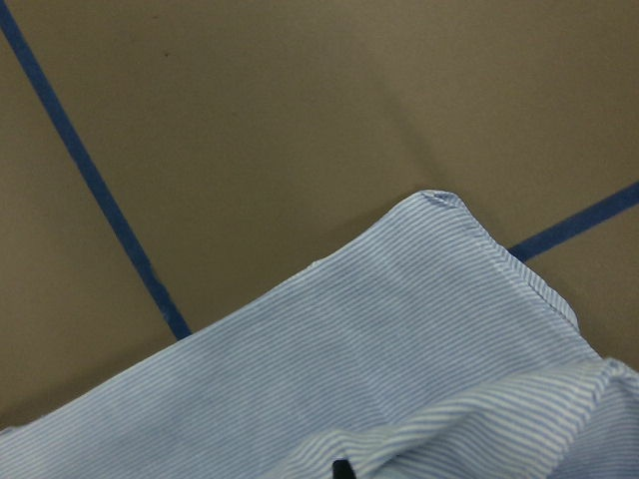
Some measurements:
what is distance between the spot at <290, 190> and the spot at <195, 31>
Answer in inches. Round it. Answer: Close to 4 in.
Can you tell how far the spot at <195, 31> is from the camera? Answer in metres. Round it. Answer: 0.25 m.
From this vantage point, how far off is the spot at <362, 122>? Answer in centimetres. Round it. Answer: About 24 cm.
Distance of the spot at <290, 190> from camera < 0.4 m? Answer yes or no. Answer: yes
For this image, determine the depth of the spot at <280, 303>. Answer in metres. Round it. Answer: Around 0.25 m.
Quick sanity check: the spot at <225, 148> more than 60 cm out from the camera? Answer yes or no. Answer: no
